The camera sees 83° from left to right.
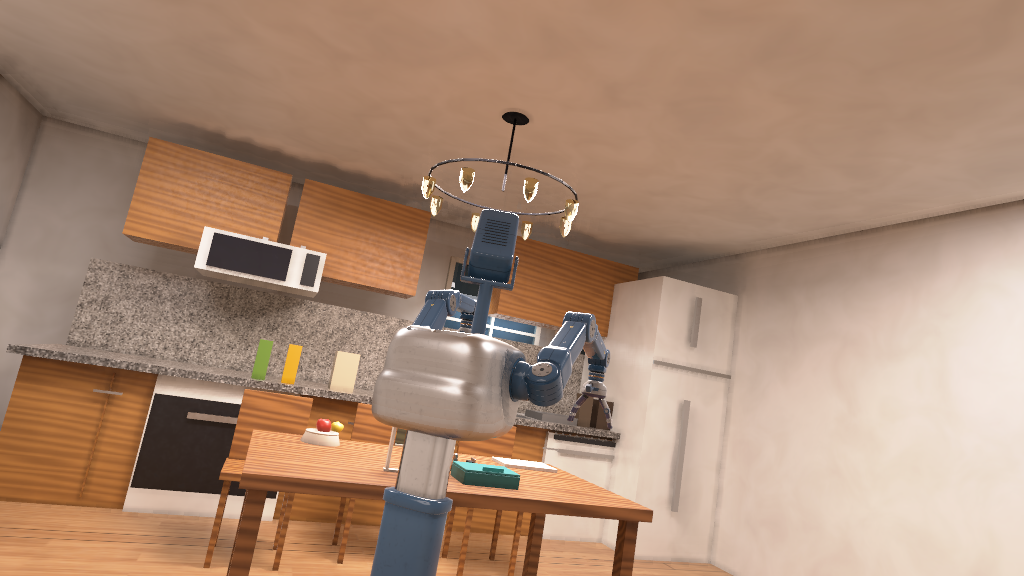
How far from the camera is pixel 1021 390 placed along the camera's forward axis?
3.11 meters

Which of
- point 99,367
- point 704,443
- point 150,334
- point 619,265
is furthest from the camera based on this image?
point 619,265

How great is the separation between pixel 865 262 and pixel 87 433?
5.35 metres

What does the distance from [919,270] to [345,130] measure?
12.851 ft

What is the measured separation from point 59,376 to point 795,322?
5185 mm

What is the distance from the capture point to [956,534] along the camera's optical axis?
324.0 cm

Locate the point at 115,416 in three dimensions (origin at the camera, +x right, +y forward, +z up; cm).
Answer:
(-256.5, 373.5, -83.1)

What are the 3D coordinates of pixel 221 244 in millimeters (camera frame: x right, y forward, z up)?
(-2055, 4084, 308)

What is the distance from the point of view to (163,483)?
3756 mm

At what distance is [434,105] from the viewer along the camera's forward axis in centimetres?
336.3

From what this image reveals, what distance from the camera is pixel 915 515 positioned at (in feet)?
11.34

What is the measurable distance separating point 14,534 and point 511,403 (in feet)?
10.19

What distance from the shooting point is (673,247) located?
546.7cm

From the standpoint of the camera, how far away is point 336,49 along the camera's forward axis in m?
2.93

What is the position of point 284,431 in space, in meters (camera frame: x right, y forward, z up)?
(-1.392, 3.533, -0.878)

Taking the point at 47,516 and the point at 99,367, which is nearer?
the point at 47,516

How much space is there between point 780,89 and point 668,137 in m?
0.73

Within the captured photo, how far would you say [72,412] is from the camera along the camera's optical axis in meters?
3.65

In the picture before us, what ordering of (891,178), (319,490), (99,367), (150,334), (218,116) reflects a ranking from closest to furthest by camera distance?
(319,490) → (891,178) → (99,367) → (218,116) → (150,334)

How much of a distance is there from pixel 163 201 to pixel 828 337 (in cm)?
498.8

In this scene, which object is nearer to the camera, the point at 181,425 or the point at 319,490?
the point at 319,490

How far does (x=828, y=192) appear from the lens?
3.64 m

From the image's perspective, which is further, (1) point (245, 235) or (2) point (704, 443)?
(2) point (704, 443)
